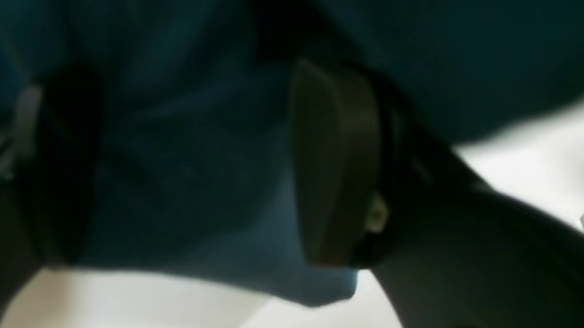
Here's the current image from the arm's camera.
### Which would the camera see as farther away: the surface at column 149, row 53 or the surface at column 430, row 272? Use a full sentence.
Of the pair the surface at column 149, row 53 and the surface at column 430, row 272, the one farther out is the surface at column 149, row 53.

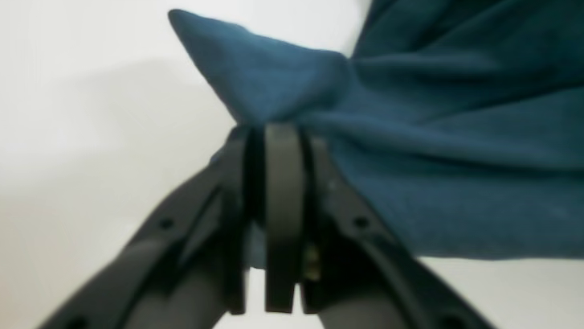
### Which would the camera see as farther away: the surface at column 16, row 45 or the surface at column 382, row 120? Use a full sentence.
Of the pair the surface at column 16, row 45 and the surface at column 382, row 120, the one farther out is the surface at column 16, row 45.

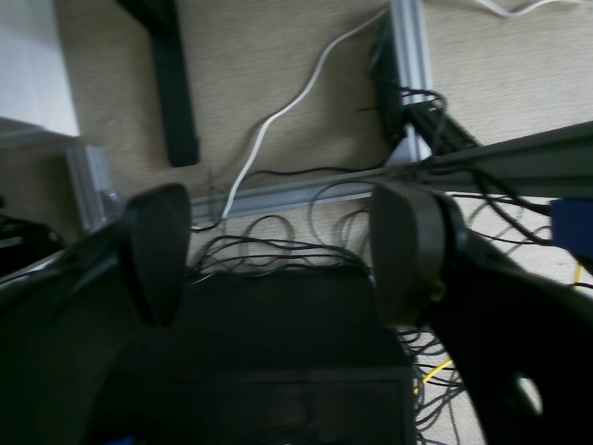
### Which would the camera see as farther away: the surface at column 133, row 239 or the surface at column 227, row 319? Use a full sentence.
Of the pair the surface at column 133, row 239 and the surface at column 227, row 319, the one farther out is the surface at column 227, row 319.

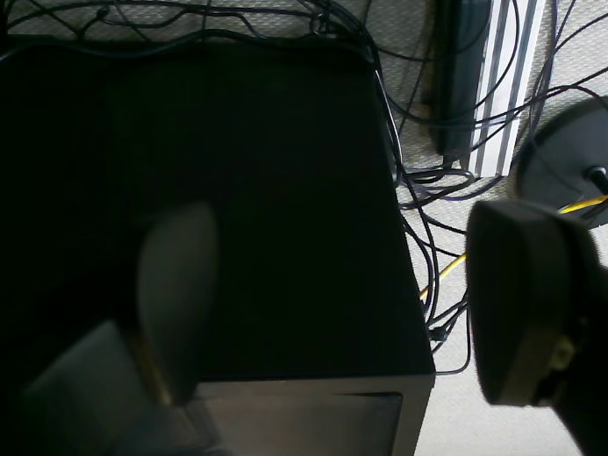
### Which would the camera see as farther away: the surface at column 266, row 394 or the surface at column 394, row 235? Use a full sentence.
Of the pair the surface at column 266, row 394 and the surface at column 394, row 235, the one farther out is the surface at column 394, row 235.

